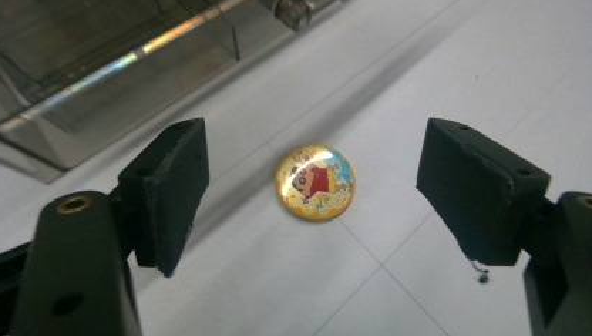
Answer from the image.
Seen from the camera, the point at x=436, y=107 lies at a depth of 19.3 cm.
Seen from the camera, the point at x=467, y=22 lies at a depth of 22.3 cm.
Seen from the camera, the point at x=491, y=219 lies at a depth of 7.6 cm.
Seen from the camera, the point at x=292, y=47 lies at a depth of 20.9 cm.
Seen from the camera, the point at x=507, y=165 lies at a depth of 7.4 cm.
Seen from the camera, the point at x=328, y=229 lies at a depth of 16.1 cm.
The camera depth at the point at x=254, y=16 is 10.7 cm.
The point at x=254, y=16 and the point at x=507, y=165 are 9.0 cm apart.
